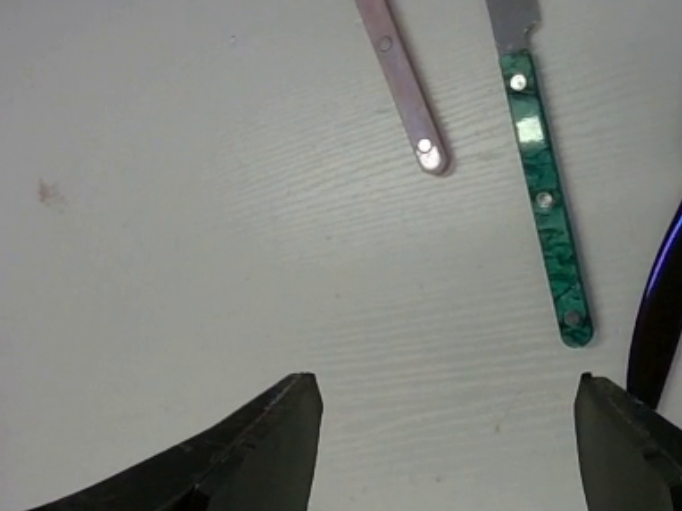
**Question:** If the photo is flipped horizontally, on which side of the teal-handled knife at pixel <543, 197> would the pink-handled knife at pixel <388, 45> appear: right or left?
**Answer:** Right.

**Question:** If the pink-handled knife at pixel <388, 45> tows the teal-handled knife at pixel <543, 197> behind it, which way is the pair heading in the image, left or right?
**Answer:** Left.

